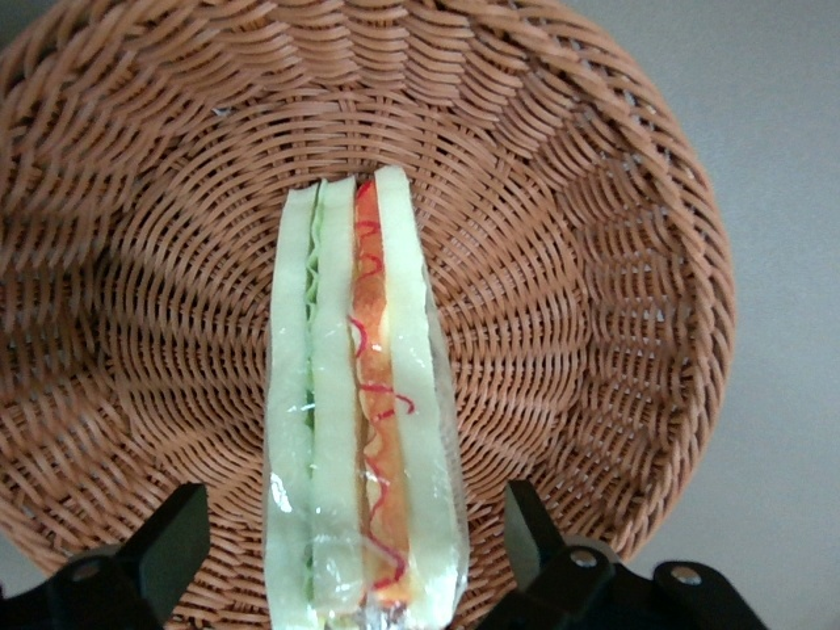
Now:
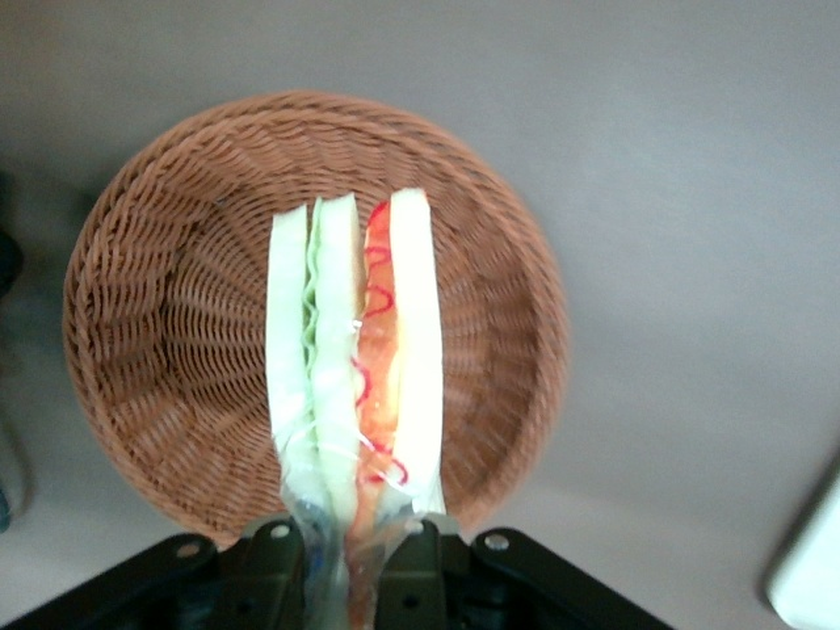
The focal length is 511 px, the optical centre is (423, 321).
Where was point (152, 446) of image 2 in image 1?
[52, 475]
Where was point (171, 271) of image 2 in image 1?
[123, 206]
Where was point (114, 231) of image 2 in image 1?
[28, 122]
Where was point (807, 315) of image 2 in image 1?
out of view
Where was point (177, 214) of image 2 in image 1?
[150, 116]
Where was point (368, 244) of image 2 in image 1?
moved
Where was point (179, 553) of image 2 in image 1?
on the gripper
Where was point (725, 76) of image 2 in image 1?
out of view
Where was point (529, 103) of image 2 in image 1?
[722, 62]
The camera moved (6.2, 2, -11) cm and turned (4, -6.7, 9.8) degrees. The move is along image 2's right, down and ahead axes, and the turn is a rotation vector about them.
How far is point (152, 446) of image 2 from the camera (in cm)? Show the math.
Match in image 1: (52, 475)
Lens distortion: small
Corrected for the turn = (52, 475) rotated by (-4, 6.7, -9.8) degrees = (160, 556)
Disparity in y = 556 - 446 = 110 px
Pixels from centre = 556 - 321 = 235 px
Depth = (focal length * move down - pixels from centre * move ahead) / disparity = (511 * 2 - 235 * (-11)) / 110 = (1022 - (-2585)) / 110 = 3607 / 110 = 32.8 cm
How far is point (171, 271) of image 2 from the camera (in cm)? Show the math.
Match in image 1: (123, 206)
Lens distortion: small
Corrected for the turn = (123, 206) rotated by (-4, 6.7, -9.8) degrees = (190, 292)
Disparity in y = 292 - 271 = 21 px
Pixels from centre = 292 - 321 = -29 px
Depth = (focal length * move down - pixels from centre * move ahead) / disparity = (511 * 2 - (-29) * (-11)) / 21 = (1022 - 319) / 21 = 703 / 21 = 33.5 cm
